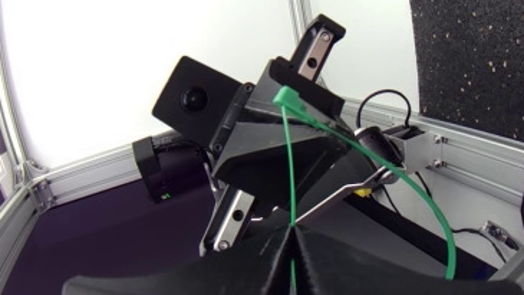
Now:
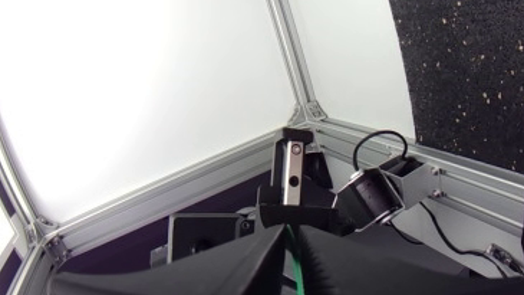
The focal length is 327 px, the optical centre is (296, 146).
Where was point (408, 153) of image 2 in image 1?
[411, 122]
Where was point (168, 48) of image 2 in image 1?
[184, 7]
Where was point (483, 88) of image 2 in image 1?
[489, 57]
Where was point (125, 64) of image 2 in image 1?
[140, 16]
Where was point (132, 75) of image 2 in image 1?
[146, 28]
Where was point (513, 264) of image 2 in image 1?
[509, 240]
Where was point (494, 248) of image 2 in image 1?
[490, 224]
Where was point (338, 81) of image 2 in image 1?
[346, 56]
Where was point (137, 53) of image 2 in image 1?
[153, 8]
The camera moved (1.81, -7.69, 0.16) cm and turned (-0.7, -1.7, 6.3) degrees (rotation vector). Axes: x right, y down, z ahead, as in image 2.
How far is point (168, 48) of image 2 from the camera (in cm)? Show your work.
Same point in image 1: (184, 7)
Lens distortion: too large to triangulate
Estimated depth ~ 67.0 cm
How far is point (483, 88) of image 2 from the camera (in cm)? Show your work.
Same point in image 1: (489, 57)
Lens distortion: too large to triangulate
Estimated depth ~ 35.3 cm
